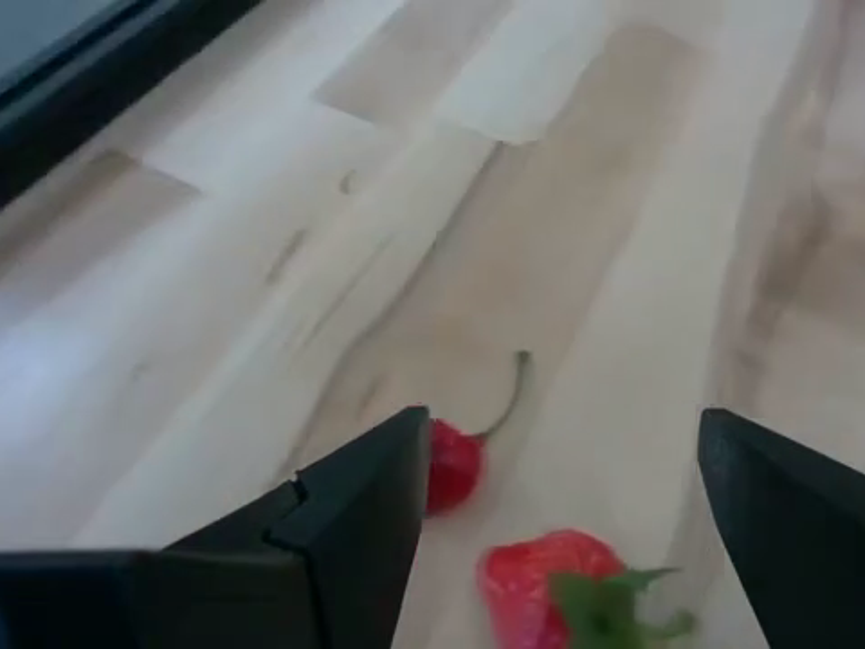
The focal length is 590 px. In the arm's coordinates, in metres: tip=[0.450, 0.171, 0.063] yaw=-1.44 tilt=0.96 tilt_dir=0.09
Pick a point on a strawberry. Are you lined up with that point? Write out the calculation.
Strawberry: at (557, 585)
Where the gripper would land if it went straight down: (544, 511)
Error right in the picture ≈ 0.000 m
Error up in the picture ≈ -0.022 m
Picture right, in the arm's axes = (cos(yaw), sin(yaw)) = (cos(-1.44), sin(-1.44)) = (0.130, -0.991)
Picture up, in the arm's axes = (-sin(yaw), cos(yaw)) = (0.991, 0.130)
Move = error right · picture right + error up · picture up = 0.000 · (0.130, -0.991) + (-0.022) · (0.991, 0.130) = (-0.022, -0.003) m
Goal = tip + move = (0.450, 0.171) + (-0.022, -0.003) = (0.428, 0.168) m
Length of the move = √((-0.022)² + (-0.003)²) = 0.022 m
Lined up (within 0.02 m)? 0.022 ≥ 0.02, so no
